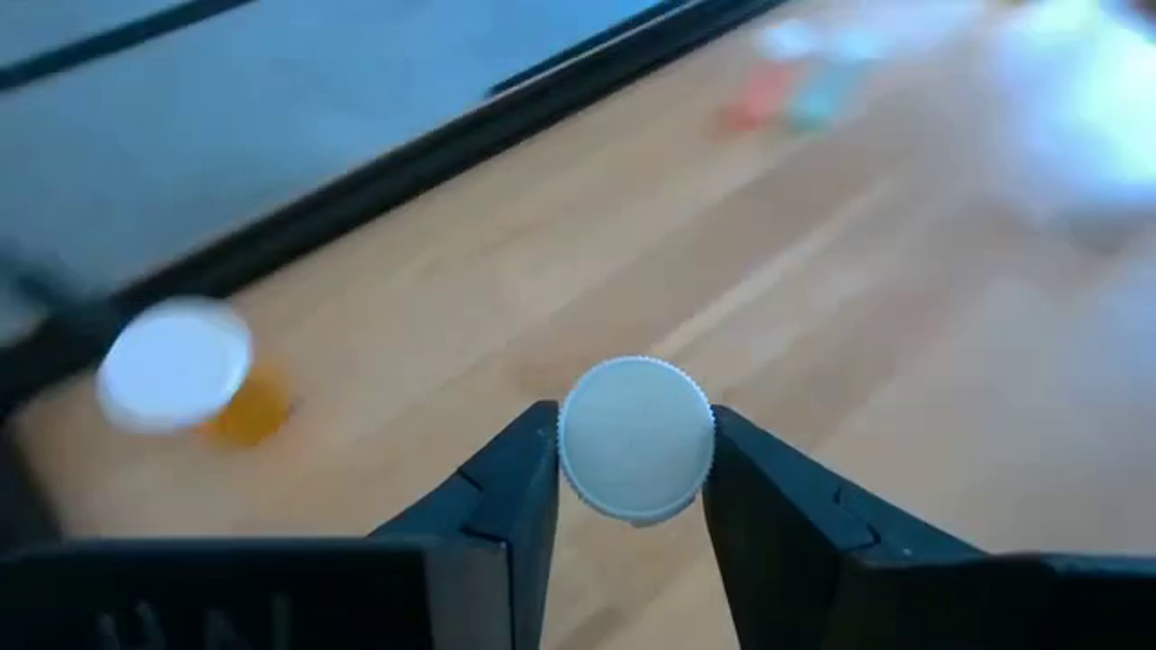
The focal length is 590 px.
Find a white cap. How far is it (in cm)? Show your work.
Pixel: (631, 439)
Endpoints: (636, 356), (636, 524)
Span in pixels = 524 - 356 = 168 px
Actual span ~ 2.8 cm
Distance from the camera = focal length * actual span / span in pixels = 590 * 2.8 / 168 = 9.8 cm
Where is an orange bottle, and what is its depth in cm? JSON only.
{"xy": [181, 369], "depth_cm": 21.6}
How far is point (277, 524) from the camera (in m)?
0.253
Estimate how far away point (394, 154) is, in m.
0.333
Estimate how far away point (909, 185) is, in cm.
39.0
